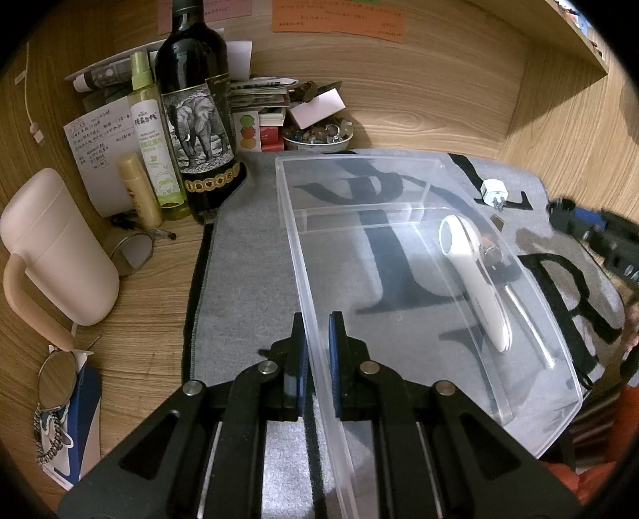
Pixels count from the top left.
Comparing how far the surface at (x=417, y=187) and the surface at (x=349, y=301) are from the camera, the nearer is the surface at (x=349, y=301).
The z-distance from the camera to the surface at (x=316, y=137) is 30.8 centimetres.
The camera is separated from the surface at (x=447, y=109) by 37.4 centimetres.
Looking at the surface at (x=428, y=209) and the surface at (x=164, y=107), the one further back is the surface at (x=428, y=209).
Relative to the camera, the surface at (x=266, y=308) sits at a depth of 19.2 centimetres.
